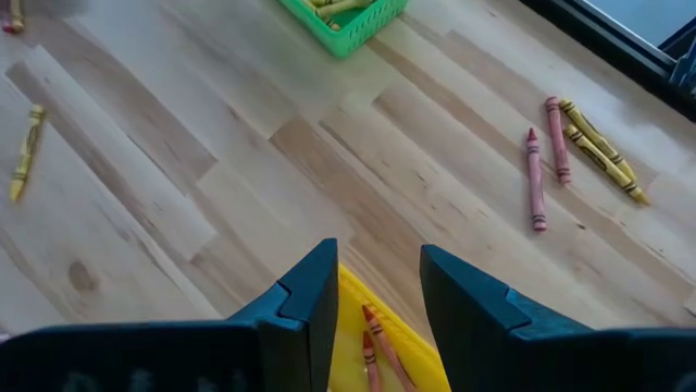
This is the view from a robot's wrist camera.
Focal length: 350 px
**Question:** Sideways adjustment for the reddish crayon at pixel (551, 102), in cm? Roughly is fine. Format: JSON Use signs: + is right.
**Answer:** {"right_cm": 17}

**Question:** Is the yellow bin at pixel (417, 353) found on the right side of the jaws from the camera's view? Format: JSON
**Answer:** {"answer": true}

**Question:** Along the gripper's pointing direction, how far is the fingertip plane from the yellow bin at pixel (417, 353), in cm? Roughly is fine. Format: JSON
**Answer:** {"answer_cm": 12}

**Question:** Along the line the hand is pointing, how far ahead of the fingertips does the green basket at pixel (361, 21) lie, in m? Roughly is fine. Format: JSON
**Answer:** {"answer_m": 0.23}

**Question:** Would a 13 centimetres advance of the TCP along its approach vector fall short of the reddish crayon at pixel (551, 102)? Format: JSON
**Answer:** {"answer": true}

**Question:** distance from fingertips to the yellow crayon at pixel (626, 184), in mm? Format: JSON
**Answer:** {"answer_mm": 293}

